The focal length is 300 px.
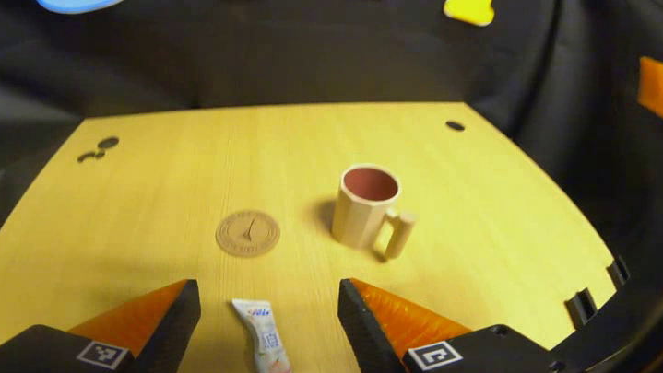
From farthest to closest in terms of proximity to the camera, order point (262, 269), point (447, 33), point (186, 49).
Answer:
point (447, 33) > point (186, 49) > point (262, 269)

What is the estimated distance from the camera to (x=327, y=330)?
0.310m

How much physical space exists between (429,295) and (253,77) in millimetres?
584

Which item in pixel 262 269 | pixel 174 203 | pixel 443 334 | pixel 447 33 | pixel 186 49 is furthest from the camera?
pixel 447 33

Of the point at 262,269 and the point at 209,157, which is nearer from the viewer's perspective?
the point at 262,269

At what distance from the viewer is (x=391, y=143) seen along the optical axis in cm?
61.7

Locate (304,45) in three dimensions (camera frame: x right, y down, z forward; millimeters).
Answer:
(-46, -337, 557)

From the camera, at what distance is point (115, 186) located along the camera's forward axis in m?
0.418

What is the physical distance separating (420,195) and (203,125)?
48.0cm

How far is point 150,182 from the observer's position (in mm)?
441

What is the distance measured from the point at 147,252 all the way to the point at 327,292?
0.251 metres

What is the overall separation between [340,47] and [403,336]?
626mm

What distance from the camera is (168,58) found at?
1.630ft

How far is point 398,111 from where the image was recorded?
0.728 meters

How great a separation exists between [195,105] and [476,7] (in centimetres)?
74.5

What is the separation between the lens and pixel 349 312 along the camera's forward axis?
0.136m

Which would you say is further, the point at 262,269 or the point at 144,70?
the point at 144,70

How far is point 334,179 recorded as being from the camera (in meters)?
0.514

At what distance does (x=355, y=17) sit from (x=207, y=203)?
1.666 feet

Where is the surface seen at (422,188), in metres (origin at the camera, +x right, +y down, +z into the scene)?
(0.167, 0.007, 0.521)

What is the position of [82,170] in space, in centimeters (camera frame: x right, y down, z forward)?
(-48.2, -2.1, 42.7)

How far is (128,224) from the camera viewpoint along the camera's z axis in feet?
1.206

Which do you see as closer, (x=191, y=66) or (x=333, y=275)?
(x=333, y=275)
